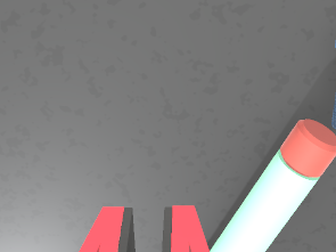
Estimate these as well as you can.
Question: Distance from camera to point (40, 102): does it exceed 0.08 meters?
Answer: Yes

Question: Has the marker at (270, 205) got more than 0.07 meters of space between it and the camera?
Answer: Yes

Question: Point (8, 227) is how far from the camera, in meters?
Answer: About 0.159 meters.

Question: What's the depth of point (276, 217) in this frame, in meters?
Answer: 0.138 meters.

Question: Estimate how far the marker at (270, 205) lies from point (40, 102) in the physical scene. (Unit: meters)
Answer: My estimate is 0.058 meters.

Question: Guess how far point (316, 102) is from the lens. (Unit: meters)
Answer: I'd estimate 0.135 meters.

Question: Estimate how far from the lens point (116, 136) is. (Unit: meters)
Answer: Approximately 0.143 meters.

